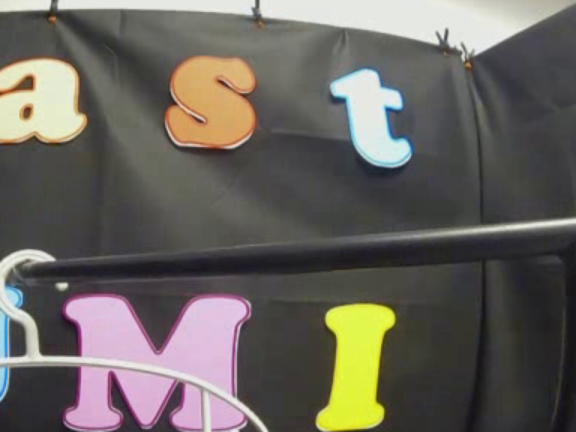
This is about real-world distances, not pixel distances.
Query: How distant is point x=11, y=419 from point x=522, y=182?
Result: 50.7 inches
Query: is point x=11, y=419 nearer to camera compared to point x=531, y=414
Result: Yes
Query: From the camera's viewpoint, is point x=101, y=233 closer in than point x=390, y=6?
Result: Yes
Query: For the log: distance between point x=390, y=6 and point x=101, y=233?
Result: 49.3 inches
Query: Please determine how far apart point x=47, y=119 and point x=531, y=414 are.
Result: 50.3 inches
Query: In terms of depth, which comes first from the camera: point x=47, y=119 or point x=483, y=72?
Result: Point x=47, y=119
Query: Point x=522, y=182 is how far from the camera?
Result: 44.5 inches
